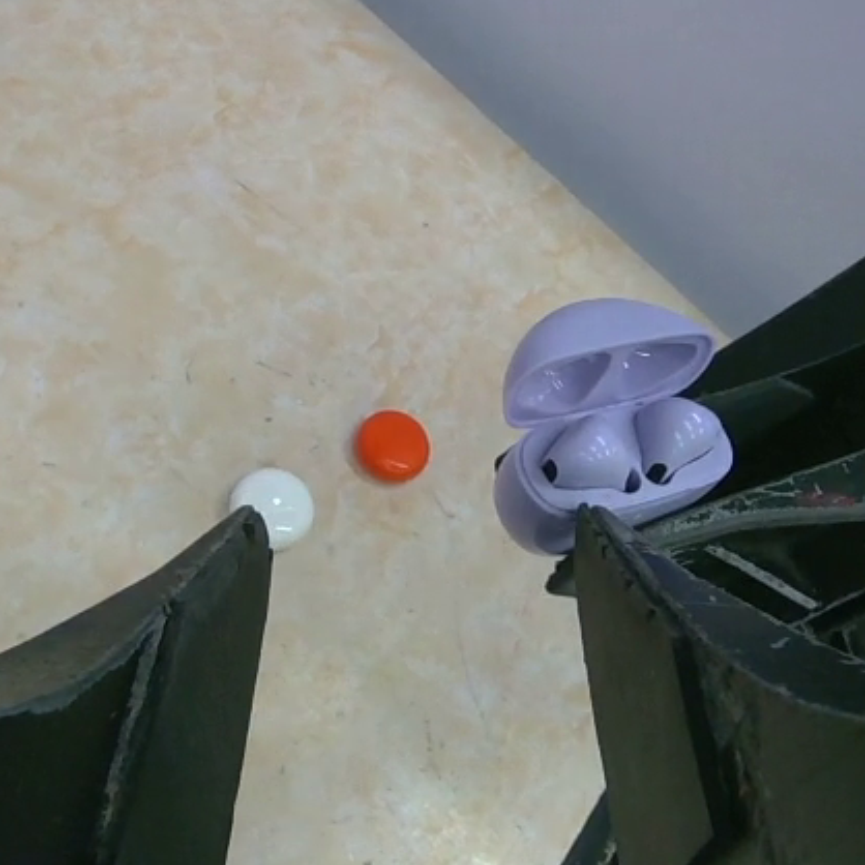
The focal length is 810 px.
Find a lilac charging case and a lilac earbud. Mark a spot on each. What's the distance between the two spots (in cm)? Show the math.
Lilac charging case: pixel (607, 354), depth ≈ 15.0 cm
Lilac earbud: pixel (588, 458), depth ≈ 14.5 cm
Offset across the image ≈ 1.9 cm
Depth offset = 15.0 - 14.5 = 0.5 cm
Total distance = √(offset across the image² + depth offset²) = √(1.9² + 0.5²) = 2.0 cm
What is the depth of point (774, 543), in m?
0.180
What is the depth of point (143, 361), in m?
0.505
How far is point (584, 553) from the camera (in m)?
0.136
